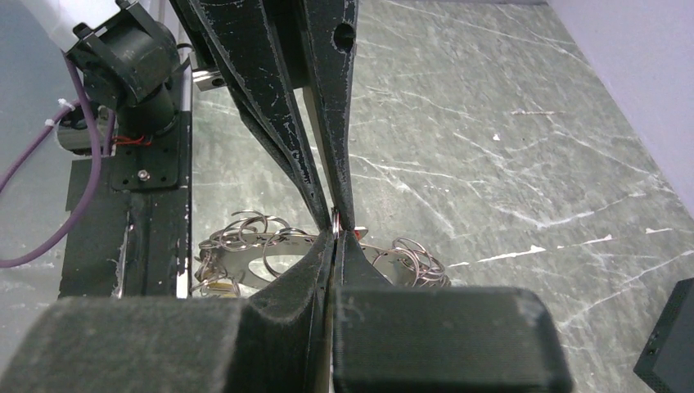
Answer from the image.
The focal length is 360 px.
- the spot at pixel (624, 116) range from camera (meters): 0.615
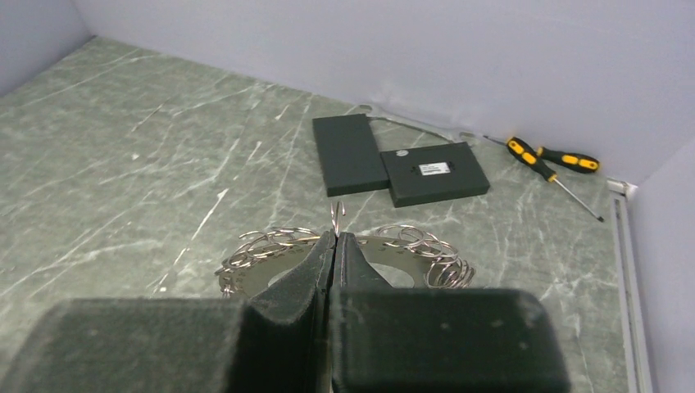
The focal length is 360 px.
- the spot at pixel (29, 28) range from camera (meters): 0.706
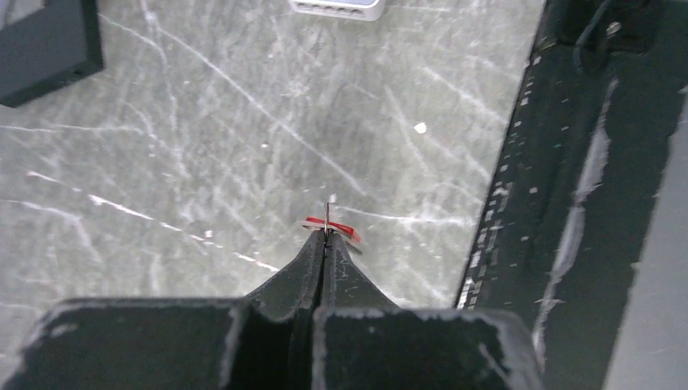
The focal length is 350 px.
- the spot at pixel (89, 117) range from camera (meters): 0.437
